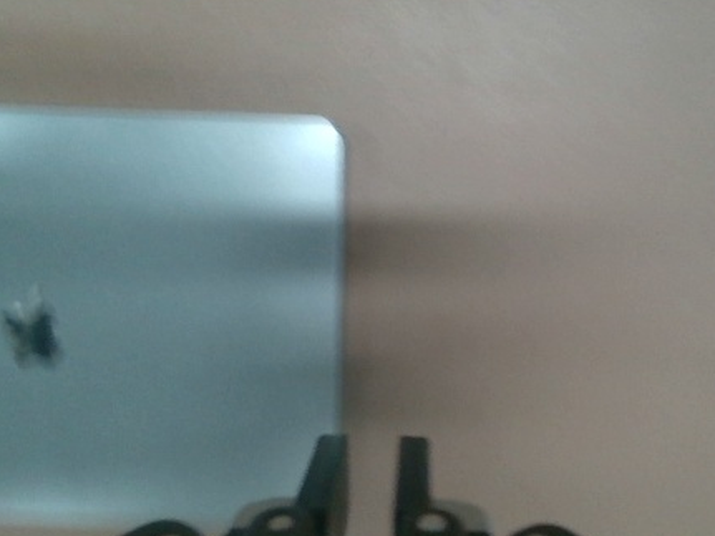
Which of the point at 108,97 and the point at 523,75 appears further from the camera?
the point at 108,97

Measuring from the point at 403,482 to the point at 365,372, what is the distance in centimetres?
19.2

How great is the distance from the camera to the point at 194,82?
30.7cm

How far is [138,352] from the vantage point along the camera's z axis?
1.076ft

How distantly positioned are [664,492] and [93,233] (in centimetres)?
31.6

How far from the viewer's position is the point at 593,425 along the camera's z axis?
0.322 m

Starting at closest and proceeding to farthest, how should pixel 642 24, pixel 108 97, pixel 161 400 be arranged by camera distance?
pixel 642 24, pixel 108 97, pixel 161 400

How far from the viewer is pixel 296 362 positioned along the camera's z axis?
1.053 ft

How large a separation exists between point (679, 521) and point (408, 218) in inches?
8.51

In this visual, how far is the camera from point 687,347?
1.017 ft

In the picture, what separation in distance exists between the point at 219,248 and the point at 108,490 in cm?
14.2

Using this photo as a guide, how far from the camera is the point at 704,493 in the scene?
1.064 ft

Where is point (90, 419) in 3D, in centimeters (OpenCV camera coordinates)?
(-13.3, 7.6, 33.8)

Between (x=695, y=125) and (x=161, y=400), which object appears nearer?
(x=695, y=125)

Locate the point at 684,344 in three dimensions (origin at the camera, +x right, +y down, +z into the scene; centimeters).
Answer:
(16.4, 3.9, 31.0)

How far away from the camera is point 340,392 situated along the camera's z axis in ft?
1.086

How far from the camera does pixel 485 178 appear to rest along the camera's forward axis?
30.3 cm

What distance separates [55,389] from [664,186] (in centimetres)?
31.7

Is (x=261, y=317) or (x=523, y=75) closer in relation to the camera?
(x=523, y=75)

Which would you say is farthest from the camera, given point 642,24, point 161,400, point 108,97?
point 161,400

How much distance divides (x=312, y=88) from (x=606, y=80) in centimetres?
13.8

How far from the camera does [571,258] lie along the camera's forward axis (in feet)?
1.006

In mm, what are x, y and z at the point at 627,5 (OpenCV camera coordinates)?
(125, -122, 281)
